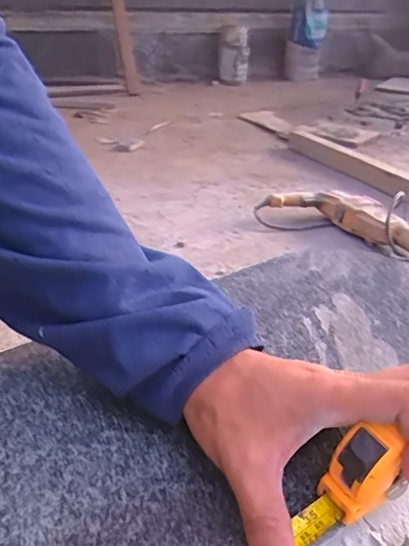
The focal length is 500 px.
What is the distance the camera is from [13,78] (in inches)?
10.51

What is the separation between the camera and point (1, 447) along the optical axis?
27.0cm

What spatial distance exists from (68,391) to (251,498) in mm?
140

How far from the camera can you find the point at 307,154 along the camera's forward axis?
1729 mm

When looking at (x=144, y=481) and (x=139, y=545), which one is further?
(x=144, y=481)

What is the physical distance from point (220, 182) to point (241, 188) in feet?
0.271

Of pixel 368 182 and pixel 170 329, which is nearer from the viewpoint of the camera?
pixel 170 329

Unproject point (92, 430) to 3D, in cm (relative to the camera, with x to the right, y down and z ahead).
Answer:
(-6.5, 9.1, 28.4)

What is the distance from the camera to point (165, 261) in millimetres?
304

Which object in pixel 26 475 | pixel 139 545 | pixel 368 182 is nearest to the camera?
pixel 139 545

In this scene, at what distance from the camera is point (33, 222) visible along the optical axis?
0.867ft

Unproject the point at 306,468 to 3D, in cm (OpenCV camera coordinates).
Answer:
(5.7, 10.9, 26.8)

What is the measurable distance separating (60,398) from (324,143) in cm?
160.3

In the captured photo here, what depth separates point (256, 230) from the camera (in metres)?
1.208

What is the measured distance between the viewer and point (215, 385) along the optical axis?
25.2 centimetres

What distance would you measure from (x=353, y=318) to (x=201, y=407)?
0.631 feet

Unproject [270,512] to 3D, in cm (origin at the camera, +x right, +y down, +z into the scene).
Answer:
(3.0, 11.0, 21.9)

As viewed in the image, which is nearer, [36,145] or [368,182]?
[36,145]

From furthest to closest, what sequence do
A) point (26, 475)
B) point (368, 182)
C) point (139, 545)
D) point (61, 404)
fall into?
point (368, 182)
point (61, 404)
point (26, 475)
point (139, 545)

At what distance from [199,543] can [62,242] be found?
166 millimetres

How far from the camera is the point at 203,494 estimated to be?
0.830ft

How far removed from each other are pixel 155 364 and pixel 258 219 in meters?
1.010

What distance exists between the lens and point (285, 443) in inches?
9.12
